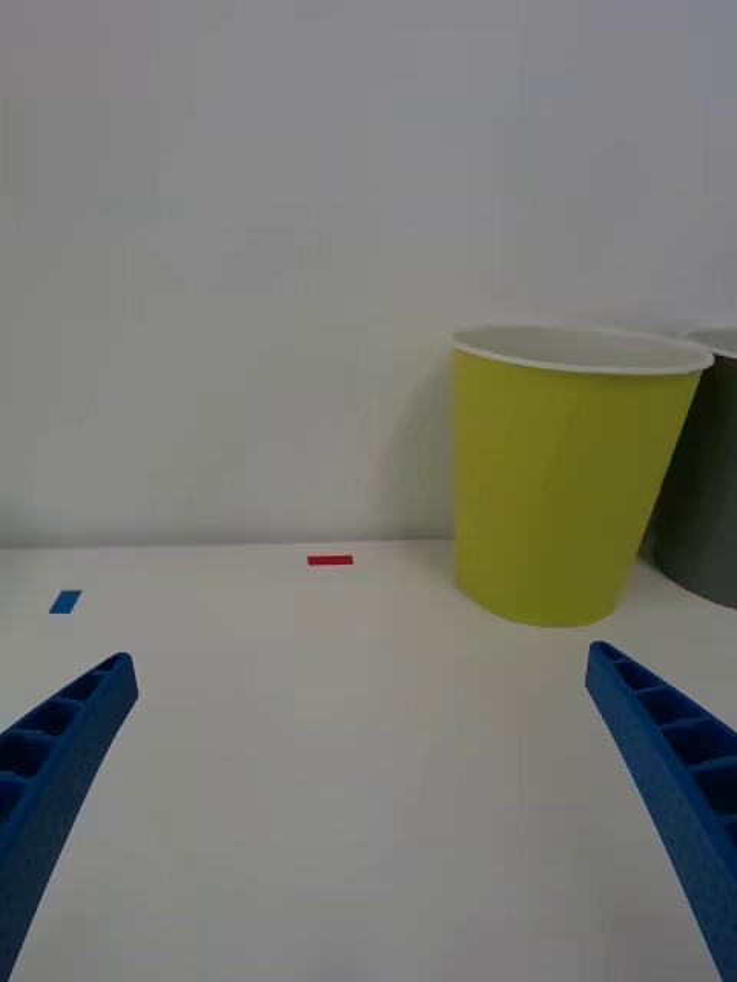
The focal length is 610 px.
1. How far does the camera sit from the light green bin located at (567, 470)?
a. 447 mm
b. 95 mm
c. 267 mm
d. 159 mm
a
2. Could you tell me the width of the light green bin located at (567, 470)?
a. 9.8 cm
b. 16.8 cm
b
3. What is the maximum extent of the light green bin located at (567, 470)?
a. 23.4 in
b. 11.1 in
b
